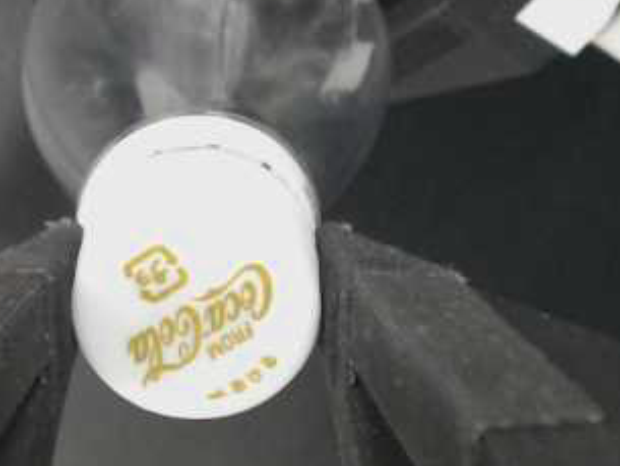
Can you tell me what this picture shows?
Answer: A close-up of a clear bottle whose white cap, printed with gold Coca-Cola lettering, sits between two dark gripper fingers.
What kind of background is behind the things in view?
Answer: The background is mostly dark, nearly black.
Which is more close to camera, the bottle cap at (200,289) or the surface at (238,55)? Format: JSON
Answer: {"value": "bottle cap at (200,289)"}
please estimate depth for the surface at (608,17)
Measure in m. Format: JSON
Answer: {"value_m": 0.268}
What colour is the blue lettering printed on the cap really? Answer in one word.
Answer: Gold
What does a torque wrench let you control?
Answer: It lets you control how tightly a bolt or nut is turned.
